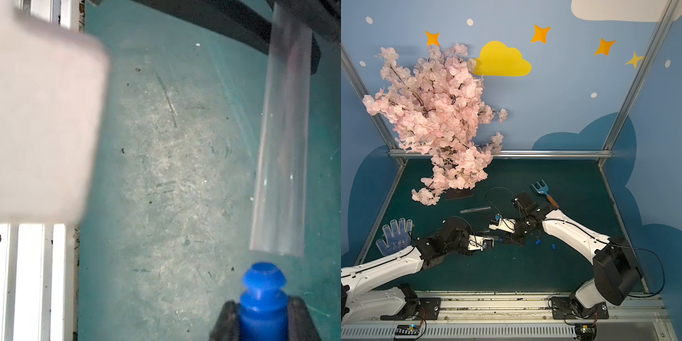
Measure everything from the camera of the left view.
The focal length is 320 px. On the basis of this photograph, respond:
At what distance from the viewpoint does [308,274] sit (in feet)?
0.629

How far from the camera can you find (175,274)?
0.751ft

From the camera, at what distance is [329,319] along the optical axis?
0.184 m

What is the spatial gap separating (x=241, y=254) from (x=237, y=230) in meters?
0.014

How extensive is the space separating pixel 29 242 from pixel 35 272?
2.1 centimetres

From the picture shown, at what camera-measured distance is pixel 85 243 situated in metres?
0.261

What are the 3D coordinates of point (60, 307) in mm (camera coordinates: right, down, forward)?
(-72, 88, 262)

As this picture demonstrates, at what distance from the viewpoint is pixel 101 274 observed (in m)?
0.252

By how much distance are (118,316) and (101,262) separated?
0.036m

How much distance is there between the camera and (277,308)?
85 millimetres

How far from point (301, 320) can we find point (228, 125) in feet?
0.523

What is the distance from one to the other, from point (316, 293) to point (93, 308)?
0.155m

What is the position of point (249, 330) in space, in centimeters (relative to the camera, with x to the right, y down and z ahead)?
(2.2, 4.0, 8.7)

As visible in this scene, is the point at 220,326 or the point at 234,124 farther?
the point at 234,124

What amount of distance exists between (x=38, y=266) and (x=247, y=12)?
234 millimetres

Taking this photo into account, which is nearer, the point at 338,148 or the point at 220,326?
the point at 220,326

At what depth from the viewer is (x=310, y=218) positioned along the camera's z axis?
0.194m

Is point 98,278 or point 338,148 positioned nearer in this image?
point 338,148

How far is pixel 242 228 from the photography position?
21.2 centimetres

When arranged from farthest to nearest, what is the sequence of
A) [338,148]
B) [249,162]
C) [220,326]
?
[249,162] → [338,148] → [220,326]

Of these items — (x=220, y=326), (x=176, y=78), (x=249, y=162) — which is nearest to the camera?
(x=220, y=326)

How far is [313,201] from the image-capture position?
19.4cm

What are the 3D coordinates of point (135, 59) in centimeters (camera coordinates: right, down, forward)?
(-2.5, -8.4, 26.2)
